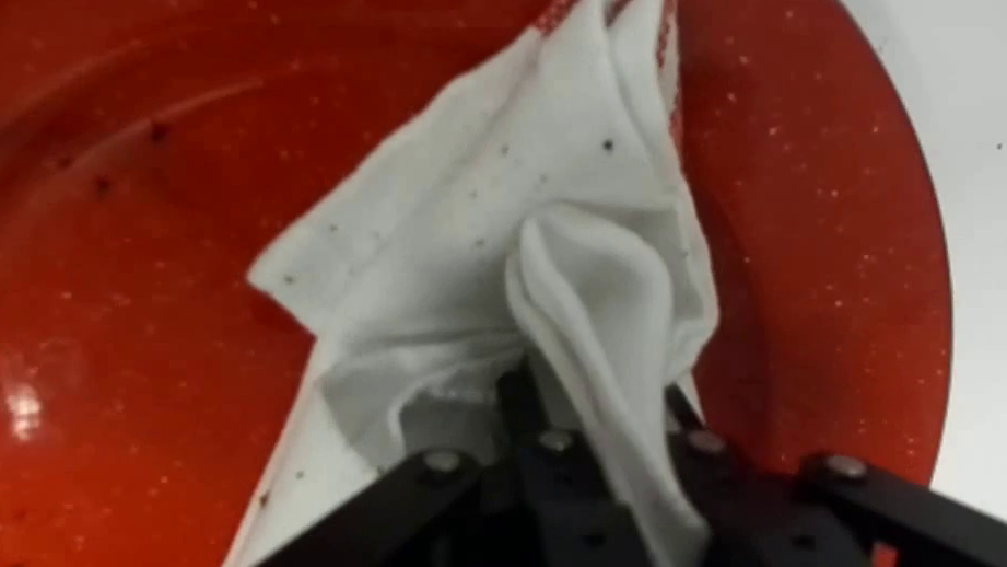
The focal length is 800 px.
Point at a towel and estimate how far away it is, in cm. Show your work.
Position in the image: (502, 243)
Edge pixels: (249, 273), (711, 273)
Size in the image = 711 - 249 = 462 px
Real size: about 8.9 cm
Depth = focal length * real size / size in the image = 800 * 8.9 / 462 = 15.4 cm
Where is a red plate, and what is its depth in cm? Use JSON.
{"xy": [69, 413], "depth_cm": 17.4}
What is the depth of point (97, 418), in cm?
17.5
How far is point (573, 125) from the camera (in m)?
0.142
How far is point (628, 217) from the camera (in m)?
0.147
